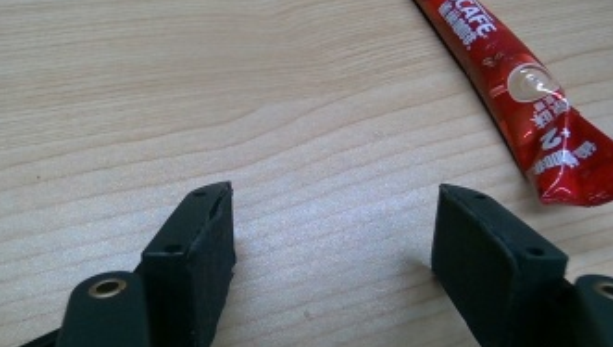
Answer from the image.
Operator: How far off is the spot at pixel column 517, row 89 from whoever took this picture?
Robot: approximately 13 centimeters
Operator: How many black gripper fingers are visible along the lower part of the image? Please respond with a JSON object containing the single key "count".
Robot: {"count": 2}
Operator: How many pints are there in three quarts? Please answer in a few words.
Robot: Six pints
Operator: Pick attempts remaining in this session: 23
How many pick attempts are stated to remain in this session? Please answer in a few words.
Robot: 23 pick attempts
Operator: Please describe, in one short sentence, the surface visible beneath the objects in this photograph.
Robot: The surface is a pale, flat tabletop with a wood-grain pattern.
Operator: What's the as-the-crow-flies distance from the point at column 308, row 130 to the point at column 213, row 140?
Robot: approximately 3 centimeters
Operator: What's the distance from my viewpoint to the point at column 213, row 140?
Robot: approximately 13 centimeters
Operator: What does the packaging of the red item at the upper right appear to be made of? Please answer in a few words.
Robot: Glossy plastic or foil film
